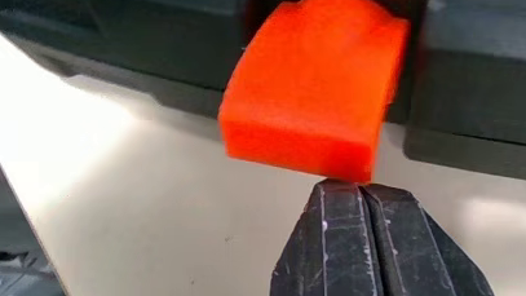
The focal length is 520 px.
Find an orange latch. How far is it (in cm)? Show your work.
Position in the image: (312, 85)
Edges: (240, 60), (389, 102)
Apparent span = √((389 - 240)² + (102 - 60)²) = 155 px
Real span ≈ 2.6 cm
Distance = focal length · real span / apparent span = 520 · 2.6 / 155 = 8.7 cm
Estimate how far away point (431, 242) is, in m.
0.072
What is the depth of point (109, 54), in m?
0.130
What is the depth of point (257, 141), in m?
0.088
